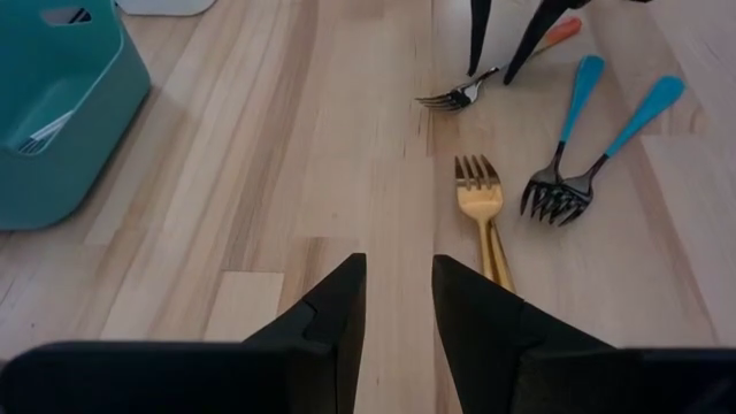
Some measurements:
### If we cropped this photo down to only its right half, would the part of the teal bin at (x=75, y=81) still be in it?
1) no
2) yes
1)

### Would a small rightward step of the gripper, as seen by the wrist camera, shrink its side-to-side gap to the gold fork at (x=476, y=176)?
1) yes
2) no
1)

